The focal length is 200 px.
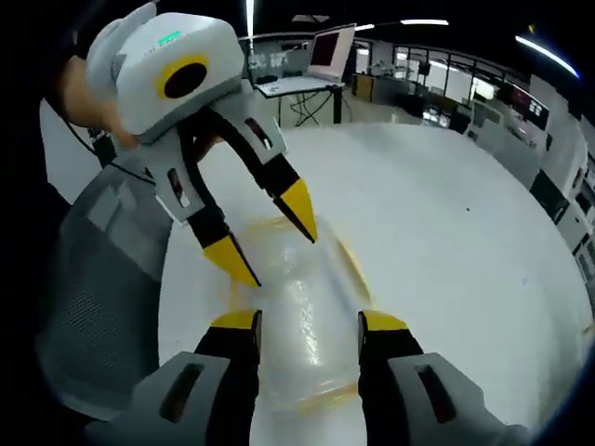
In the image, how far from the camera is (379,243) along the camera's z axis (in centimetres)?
27.4

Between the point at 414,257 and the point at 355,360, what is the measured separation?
0.166m

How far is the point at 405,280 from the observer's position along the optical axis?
231 millimetres

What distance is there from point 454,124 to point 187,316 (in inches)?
186.54

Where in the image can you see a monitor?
(335, 50)

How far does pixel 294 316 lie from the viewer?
0.684 ft

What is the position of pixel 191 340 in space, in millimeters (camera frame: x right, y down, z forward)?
(-139, 140, 182)

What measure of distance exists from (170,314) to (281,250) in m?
0.186

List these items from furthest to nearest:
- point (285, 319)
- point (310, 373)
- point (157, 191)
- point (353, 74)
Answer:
point (353, 74)
point (285, 319)
point (310, 373)
point (157, 191)

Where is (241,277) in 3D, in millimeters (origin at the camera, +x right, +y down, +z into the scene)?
(-44, 35, 128)

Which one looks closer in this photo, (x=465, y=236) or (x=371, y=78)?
(x=465, y=236)

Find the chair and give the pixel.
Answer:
(102, 279)

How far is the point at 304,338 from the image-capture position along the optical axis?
190 millimetres

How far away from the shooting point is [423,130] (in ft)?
2.143

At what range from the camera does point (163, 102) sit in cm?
6.1

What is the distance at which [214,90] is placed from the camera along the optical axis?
0.264 ft

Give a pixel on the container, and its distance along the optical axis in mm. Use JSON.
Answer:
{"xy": [307, 293], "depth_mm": 228}

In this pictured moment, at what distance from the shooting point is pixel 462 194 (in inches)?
14.02

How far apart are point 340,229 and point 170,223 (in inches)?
13.34

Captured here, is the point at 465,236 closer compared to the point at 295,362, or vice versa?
the point at 295,362
